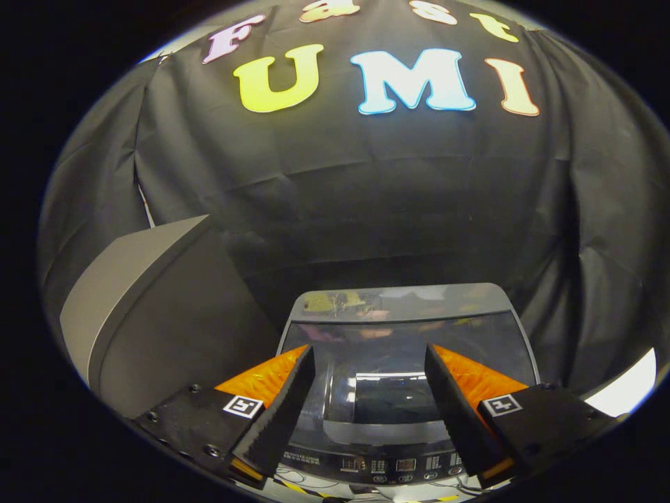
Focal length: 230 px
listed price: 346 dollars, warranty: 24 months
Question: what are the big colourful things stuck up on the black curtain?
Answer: they're cut-out letters in different colours.

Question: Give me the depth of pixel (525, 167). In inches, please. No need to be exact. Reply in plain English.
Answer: 21 inches from the camera.

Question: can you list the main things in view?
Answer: colourful letters, a black curtain, an appliance with a dark glassy top, a grey panel-like object and two gripper fingers

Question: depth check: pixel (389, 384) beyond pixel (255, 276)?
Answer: no

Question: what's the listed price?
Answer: 346 dollars

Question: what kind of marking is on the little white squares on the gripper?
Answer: black and white square tag patterns

